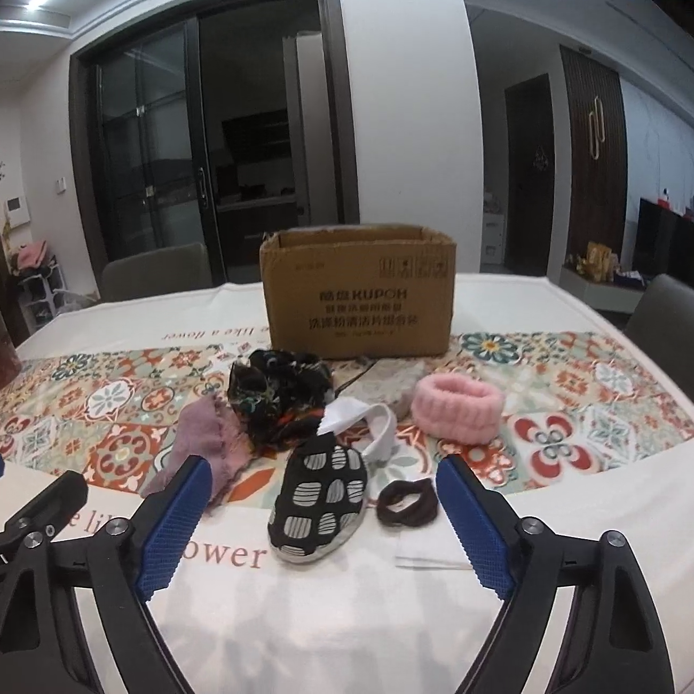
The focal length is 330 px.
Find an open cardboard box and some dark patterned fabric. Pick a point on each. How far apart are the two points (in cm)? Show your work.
Open cardboard box: pixel (357, 292), depth ≈ 37.6 cm
Dark patterned fabric: pixel (281, 396), depth ≈ 34.1 cm
Difference across the image ≈ 14.5 cm
Depth difference = 37.6 - 34.1 = 3.5 cm
Distance = √(difference across the image² + depth difference²) = √(14.5² + 3.5²) = 14.9 cm
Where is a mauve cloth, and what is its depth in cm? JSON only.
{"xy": [205, 438], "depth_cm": 28.9}
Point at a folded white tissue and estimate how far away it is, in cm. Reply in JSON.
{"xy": [428, 547], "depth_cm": 20.5}
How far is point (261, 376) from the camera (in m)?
0.308
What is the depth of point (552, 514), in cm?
20.6
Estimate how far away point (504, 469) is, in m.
0.255
